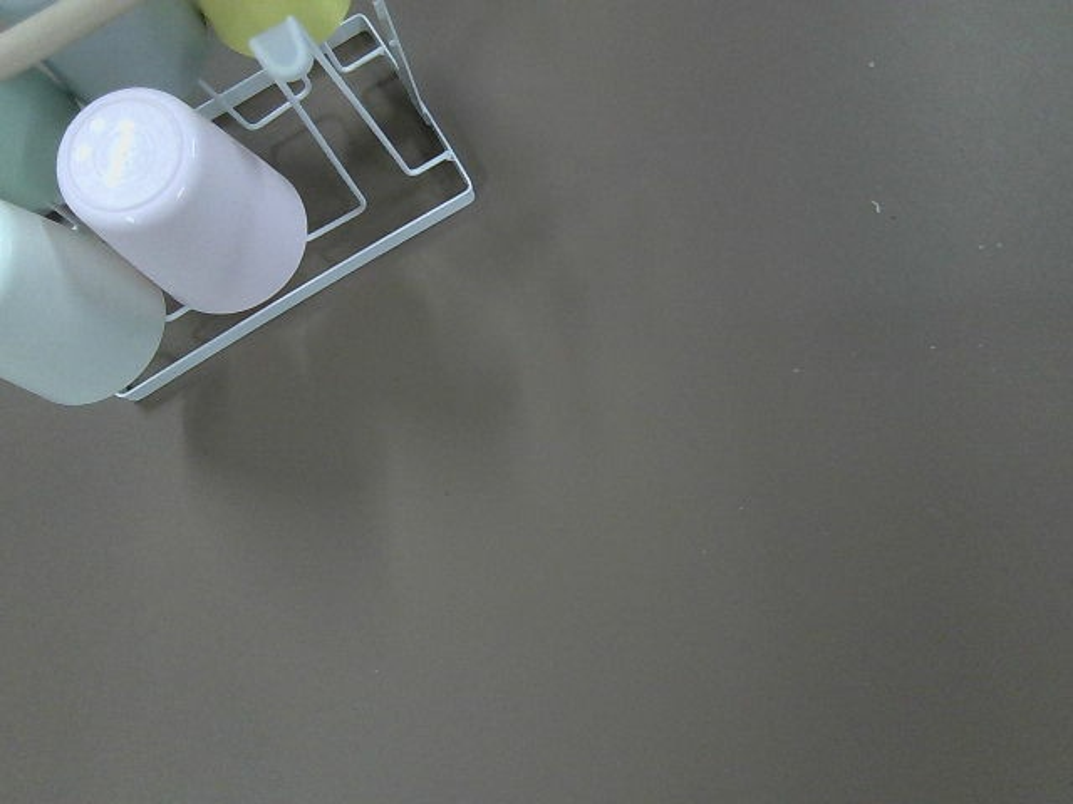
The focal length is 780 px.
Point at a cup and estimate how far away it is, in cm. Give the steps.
Pixel: (198, 213)
Opposite edges: (132, 262), (230, 137)
Size in pixels = √((230 - 132)² + (262 - 137)²) = 159 px
Physical size ≈ 6.3 cm
Distance from the camera = focal length × physical size / size in pixels = 780 × 6.3 / 159 = 30.9 cm
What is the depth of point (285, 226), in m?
0.345
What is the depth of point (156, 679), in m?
0.413
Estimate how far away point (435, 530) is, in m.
0.419
